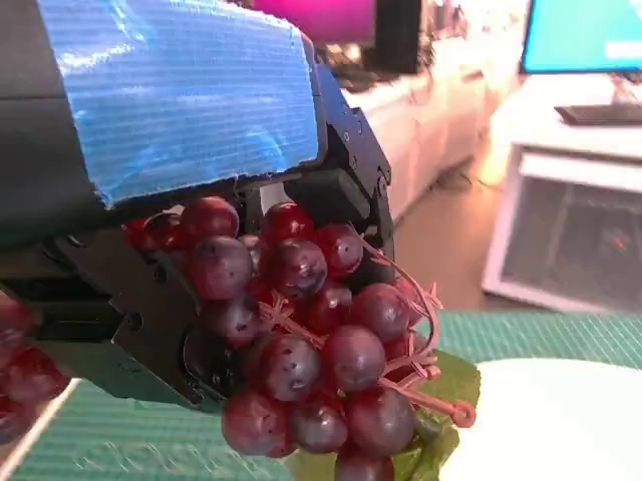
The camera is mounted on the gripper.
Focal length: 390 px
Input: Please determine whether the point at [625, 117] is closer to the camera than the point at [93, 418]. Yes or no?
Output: No.
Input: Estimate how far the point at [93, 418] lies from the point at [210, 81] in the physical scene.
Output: Roughly 0.362 m in a straight line.
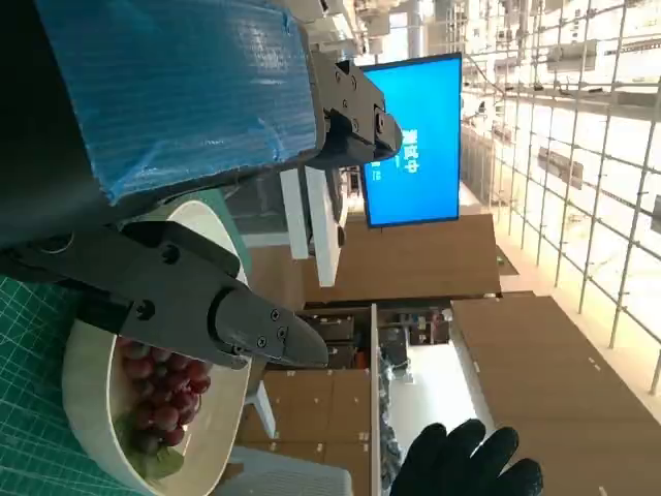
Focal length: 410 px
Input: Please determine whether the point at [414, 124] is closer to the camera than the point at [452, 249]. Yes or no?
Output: Yes.
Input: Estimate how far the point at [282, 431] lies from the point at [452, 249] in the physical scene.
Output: Roughly 2.174 m in a straight line.
